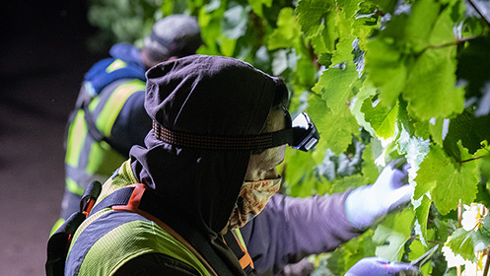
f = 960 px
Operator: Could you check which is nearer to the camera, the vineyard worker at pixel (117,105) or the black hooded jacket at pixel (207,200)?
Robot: the black hooded jacket
